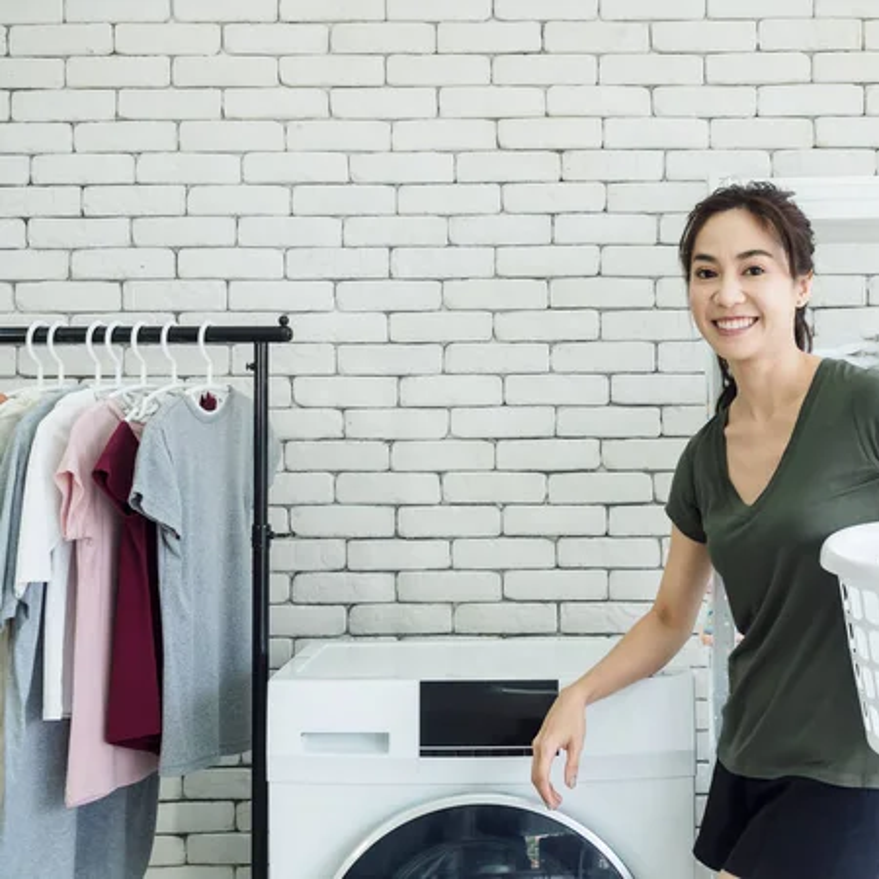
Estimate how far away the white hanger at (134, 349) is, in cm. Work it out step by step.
Edges: (142, 323), (121, 396)
Physical size ~ 14.7 cm
Apparent size = sqrt((142 - 121)**2 + (396 - 323)**2) = 76 px
Focal length ~ 1040 px
Distance = focal length * physical size / apparent size = 1040 * 14.7 / 76 = 201.2 cm
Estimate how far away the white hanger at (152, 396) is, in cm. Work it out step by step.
Edges: (172, 321), (130, 423)
Physical size ~ 20.9 cm
Apparent size = sqrt((172 - 130)**2 + (423 - 321)**2) = 110 px
Distance = focal length * physical size / apparent size = 1040 * 20.9 / 110 = 197.6 cm
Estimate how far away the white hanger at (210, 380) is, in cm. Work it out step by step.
Edges: (208, 321), (200, 406)
Physical size ~ 16.9 cm
Apparent size = sqrt((208 - 200)**2 + (406 - 321)**2) = 85 px
Distance = focal length * physical size / apparent size = 1040 * 16.9 / 85 = 206.8 cm
